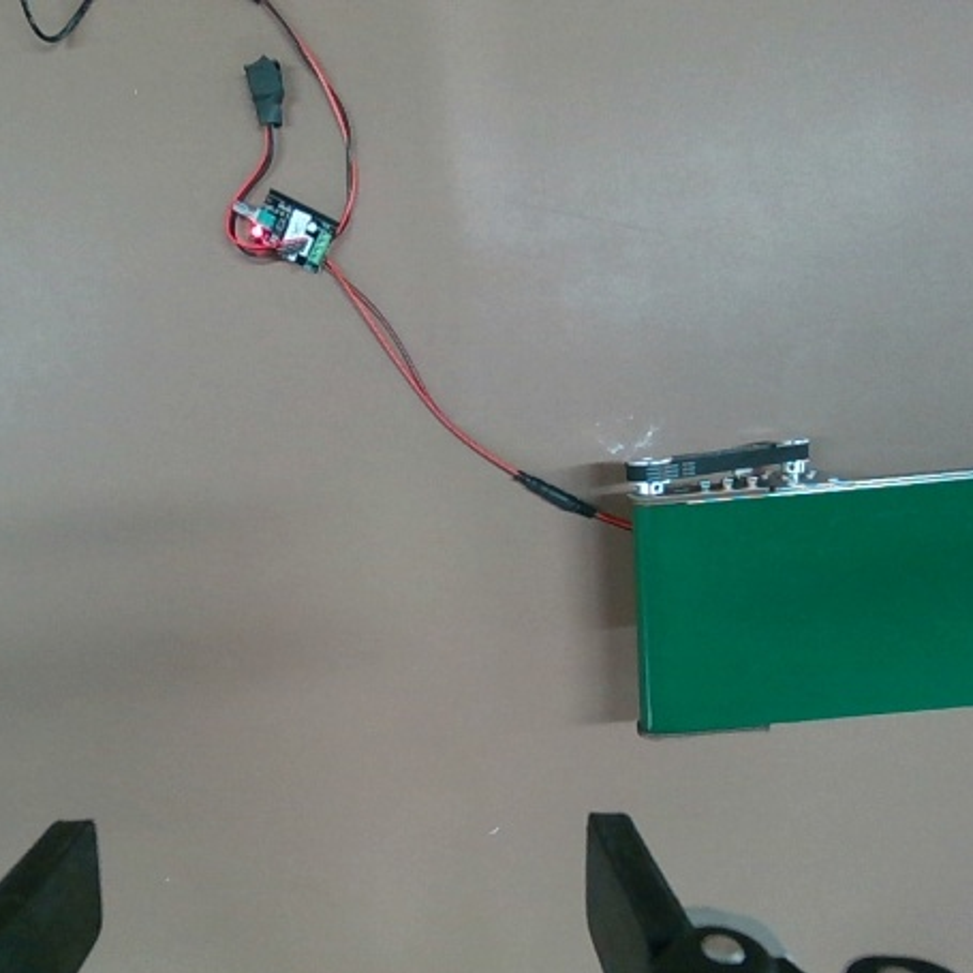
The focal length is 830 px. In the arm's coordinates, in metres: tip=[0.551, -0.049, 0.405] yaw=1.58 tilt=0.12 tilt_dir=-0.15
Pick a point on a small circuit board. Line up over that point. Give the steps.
Small circuit board: pixel (304, 234)
Spot straight below the gripper: (397, 487)
Gap right in the picture: about -0.055 m
Gap up in the picture: about 0.166 m
Picture right, in the arm's axes = (cos(yaw), sin(yaw)) = (cos(1.58), sin(1.58)) = (-0.009, 1.000)
Picture up, in the arm's axes = (-sin(yaw), cos(yaw)) = (-1.000, -0.009)
Move = gap right * picture right + gap up * picture up = -0.055 * (-0.009, 1.000) + 0.166 * (-1.000, -0.009) = (-0.166, -0.056) m
New position = tip + move = (0.551, -0.049) + (-0.166, -0.056) = (0.385, -0.105) m
Length of the move = sqrt((-0.166)^2 + (-0.056)^2) = 0.175 m
Already lined up (within 0.02 m)? 0.175 >= 0.02, so no
